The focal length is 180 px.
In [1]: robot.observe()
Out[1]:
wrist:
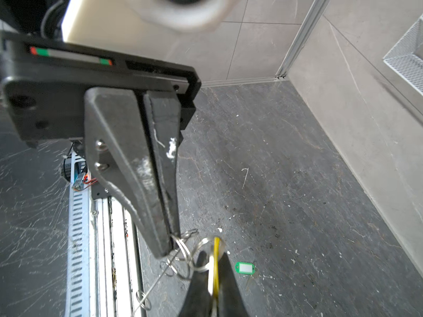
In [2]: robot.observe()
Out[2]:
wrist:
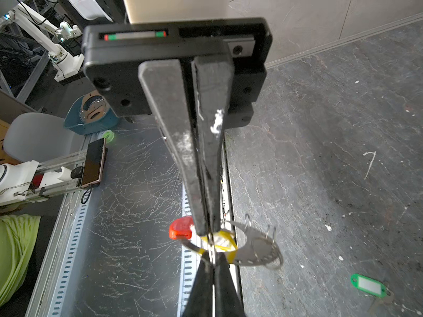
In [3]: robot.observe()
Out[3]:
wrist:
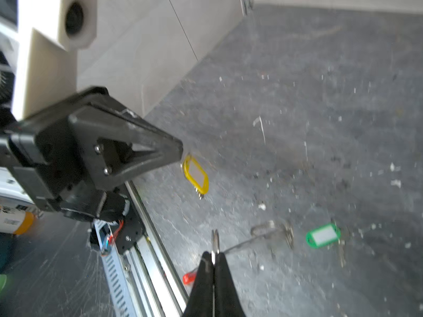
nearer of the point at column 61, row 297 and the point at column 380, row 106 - The point at column 380, row 106
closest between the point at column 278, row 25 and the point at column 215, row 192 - The point at column 215, row 192
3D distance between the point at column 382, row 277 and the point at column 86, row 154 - 35.7 centimeters
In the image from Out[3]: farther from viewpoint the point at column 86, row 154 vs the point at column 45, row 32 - The point at column 86, row 154
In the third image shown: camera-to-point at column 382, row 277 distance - 22.3 centimeters
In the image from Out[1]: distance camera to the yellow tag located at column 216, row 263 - 8.0 centimeters
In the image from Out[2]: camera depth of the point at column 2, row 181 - 64.1 centimeters
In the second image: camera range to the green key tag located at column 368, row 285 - 30.3 centimeters
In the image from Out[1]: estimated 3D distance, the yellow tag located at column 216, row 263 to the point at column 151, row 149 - 6.1 centimeters
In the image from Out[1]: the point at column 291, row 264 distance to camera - 44.0 centimeters
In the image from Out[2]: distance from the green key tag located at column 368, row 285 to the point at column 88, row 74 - 46.6 centimeters
